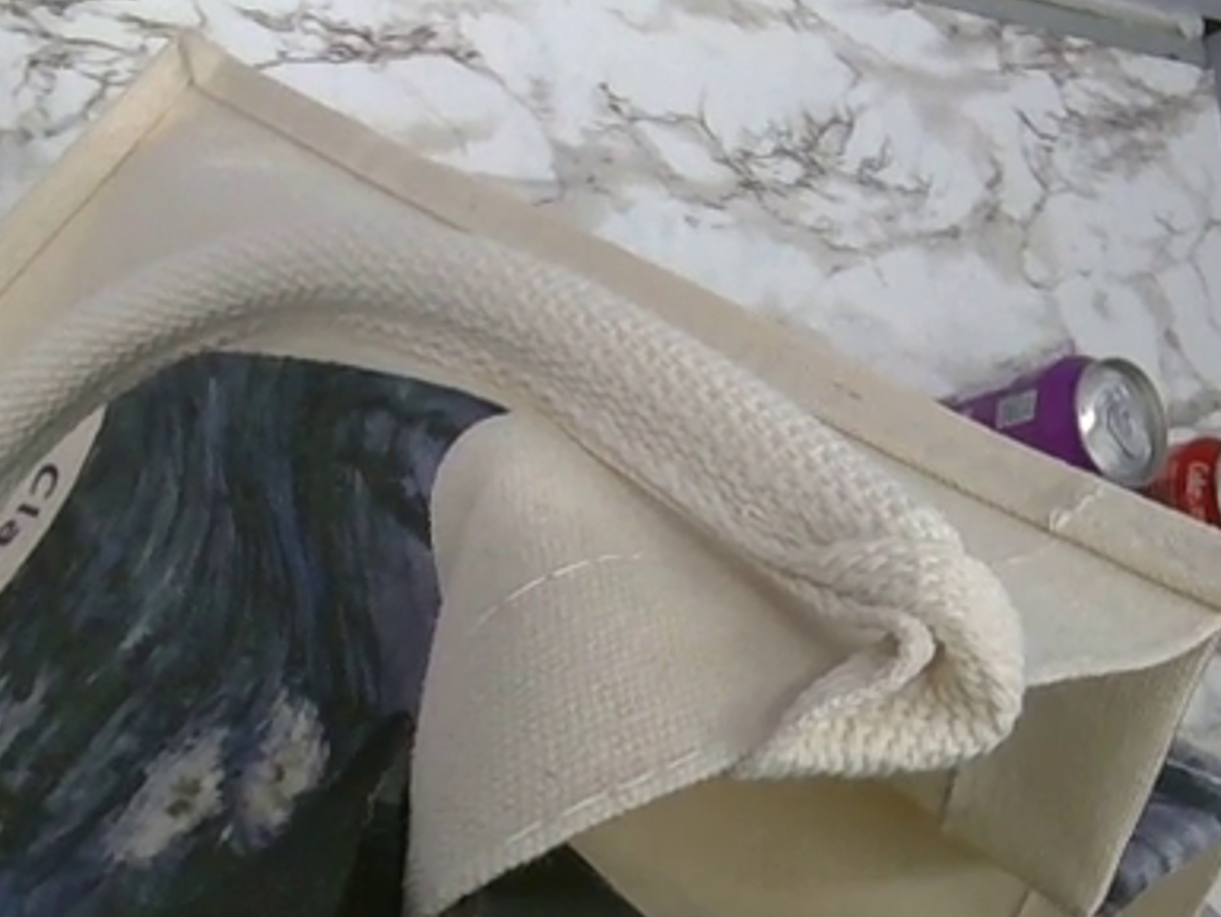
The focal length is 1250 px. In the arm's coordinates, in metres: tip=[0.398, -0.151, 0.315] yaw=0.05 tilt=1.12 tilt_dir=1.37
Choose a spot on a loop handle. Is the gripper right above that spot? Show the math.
Loop handle: at (673, 426)
Going straight down, the gripper lands at: (433, 739)
Gap right in the image: about 0.000 m
Gap up in the image: about 0.025 m
Image right, in the arm's axes = (cos(yaw), sin(yaw)) = (cos(0.05), sin(0.05)) = (0.999, 0.050)
Image up, in the arm's axes = (-sin(yaw), cos(yaw)) = (-0.050, 0.999)
Move = gap right * image right + gap up * image up = 0.000 * (0.999, 0.050) + 0.025 * (-0.050, 0.999) = (-0.001, 0.025) m
Target = tip + move = (0.398, -0.151) + (-0.001, 0.025) = (0.397, -0.126) m
Length of the move = sqrt((-0.001)^2 + 0.025^2) = 0.025 m
Lined up (within 0.02 m)? 0.025 >= 0.02, so no
